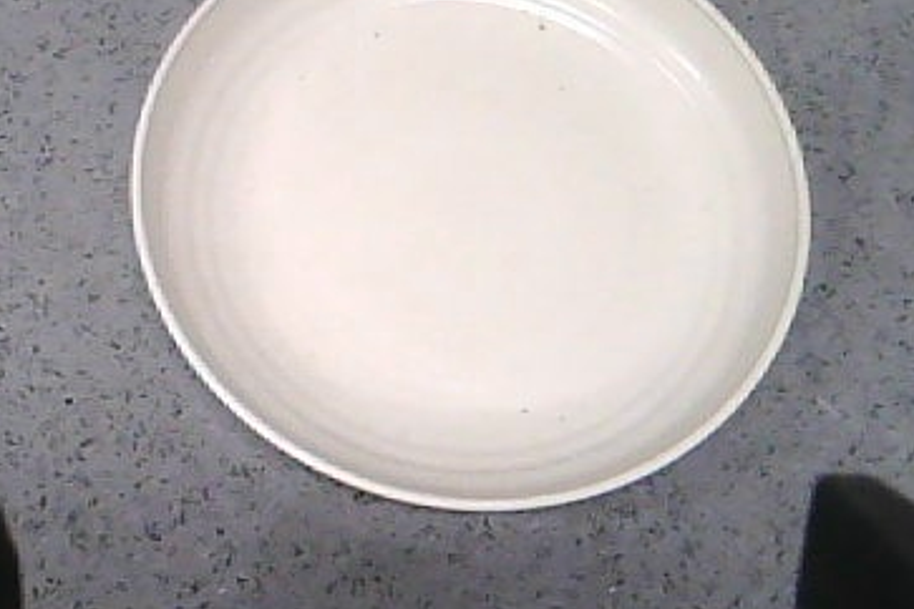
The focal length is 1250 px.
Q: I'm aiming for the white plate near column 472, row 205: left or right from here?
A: Right.
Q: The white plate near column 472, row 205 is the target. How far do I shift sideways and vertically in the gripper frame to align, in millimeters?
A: Right: 24 mm, down: 52 mm.
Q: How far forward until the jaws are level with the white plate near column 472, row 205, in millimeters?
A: 256 mm.
